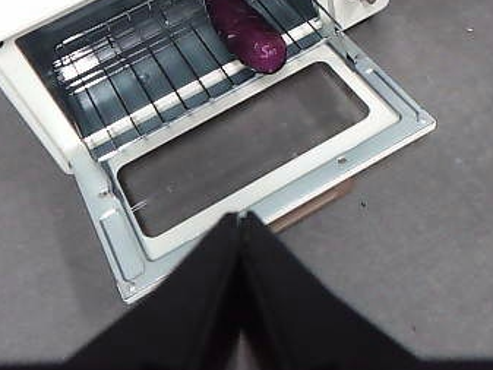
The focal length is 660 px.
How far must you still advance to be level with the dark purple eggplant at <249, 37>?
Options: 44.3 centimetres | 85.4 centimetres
44.3 centimetres
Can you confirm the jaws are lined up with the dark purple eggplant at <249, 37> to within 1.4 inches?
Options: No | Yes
No
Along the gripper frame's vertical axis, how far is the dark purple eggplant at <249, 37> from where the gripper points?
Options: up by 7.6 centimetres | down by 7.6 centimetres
down by 7.6 centimetres
